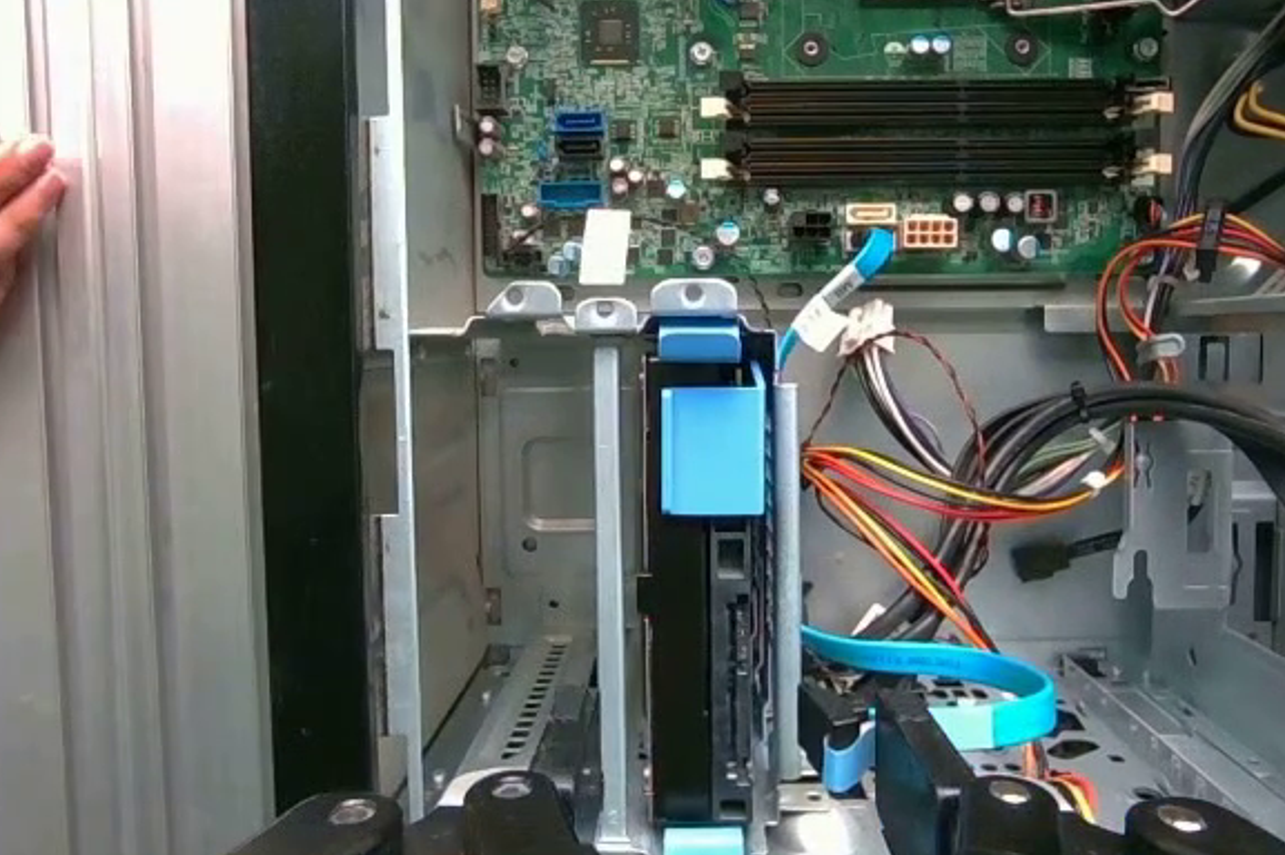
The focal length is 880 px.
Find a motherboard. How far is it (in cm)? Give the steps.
Pixel: (751, 43)
Endpoints: (477, 60), (1159, 60)
Apparent span = 1159 - 477 = 682 px
Real span ≈ 24.2 cm
Distance from the camera = focal length · real span / apparent span = 880 · 24.2 / 682 = 31.2 cm
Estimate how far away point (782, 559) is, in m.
0.190
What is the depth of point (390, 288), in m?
0.168
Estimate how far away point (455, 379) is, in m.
0.304
